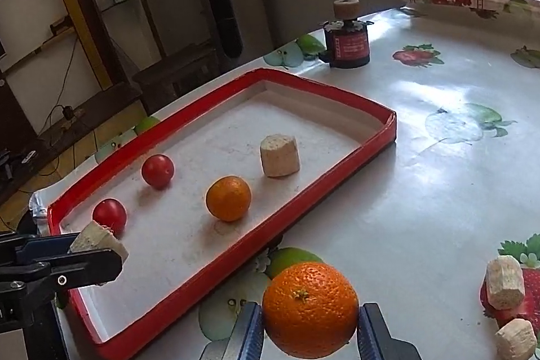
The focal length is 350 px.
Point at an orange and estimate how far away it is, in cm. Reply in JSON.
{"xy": [309, 306], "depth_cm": 11.7}
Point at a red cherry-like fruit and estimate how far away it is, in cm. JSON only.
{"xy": [109, 212], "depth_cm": 26.3}
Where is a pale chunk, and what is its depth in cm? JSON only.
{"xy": [503, 271], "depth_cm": 18.1}
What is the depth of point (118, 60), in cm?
166.6
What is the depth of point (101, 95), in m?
1.713
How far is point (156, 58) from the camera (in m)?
1.812
